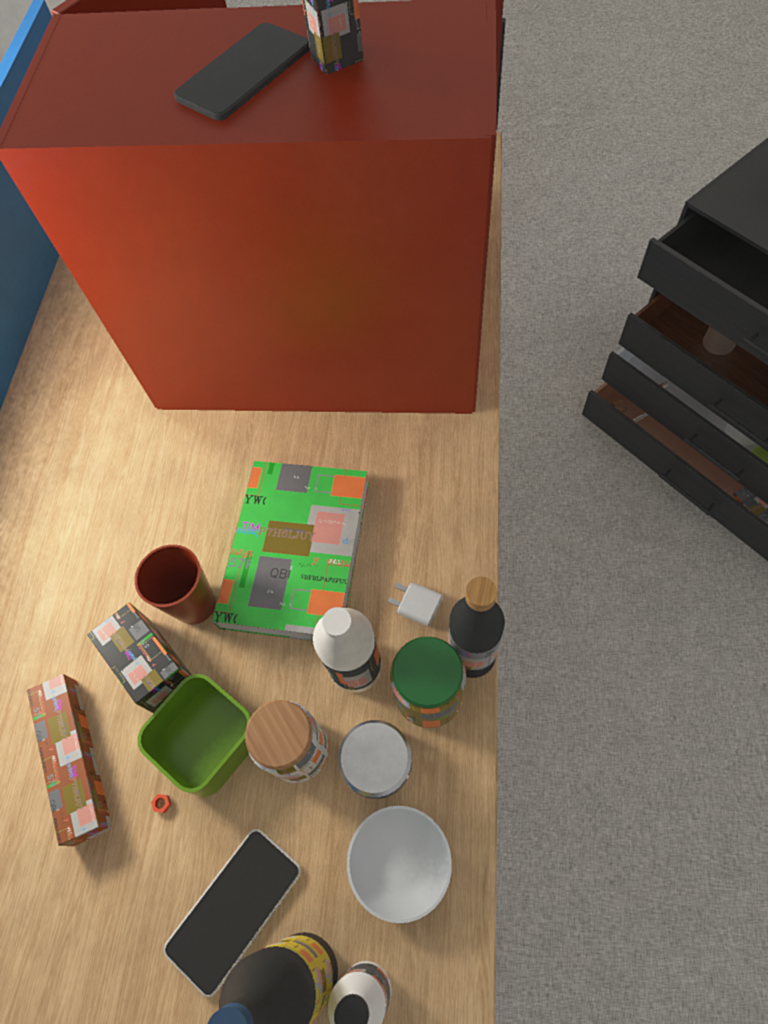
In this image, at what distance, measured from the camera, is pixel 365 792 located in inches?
31.37

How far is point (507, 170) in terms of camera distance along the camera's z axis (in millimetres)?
2429

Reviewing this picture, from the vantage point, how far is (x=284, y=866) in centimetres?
79.3

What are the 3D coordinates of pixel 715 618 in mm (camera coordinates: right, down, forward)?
(791, 254, 1688)

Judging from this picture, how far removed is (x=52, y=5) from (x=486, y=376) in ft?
9.30

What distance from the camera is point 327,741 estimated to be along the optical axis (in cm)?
84.5

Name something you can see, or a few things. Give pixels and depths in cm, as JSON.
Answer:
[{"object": "bottle", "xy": [348, 649], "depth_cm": 75.4}, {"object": "box", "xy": [139, 657], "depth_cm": 84.5}]

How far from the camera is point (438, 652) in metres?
0.78

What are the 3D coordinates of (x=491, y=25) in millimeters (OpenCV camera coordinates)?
(111, -502, 730)

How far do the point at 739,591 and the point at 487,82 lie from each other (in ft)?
4.64

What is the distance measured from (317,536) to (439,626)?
20.0cm

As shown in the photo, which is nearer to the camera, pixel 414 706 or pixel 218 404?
pixel 414 706

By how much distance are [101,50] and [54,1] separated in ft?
8.77

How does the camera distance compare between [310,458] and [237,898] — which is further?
[310,458]

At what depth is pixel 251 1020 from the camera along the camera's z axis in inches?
19.58

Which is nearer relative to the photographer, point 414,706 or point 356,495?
point 414,706

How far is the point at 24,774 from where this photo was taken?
0.87 metres

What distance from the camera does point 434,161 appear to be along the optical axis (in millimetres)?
680
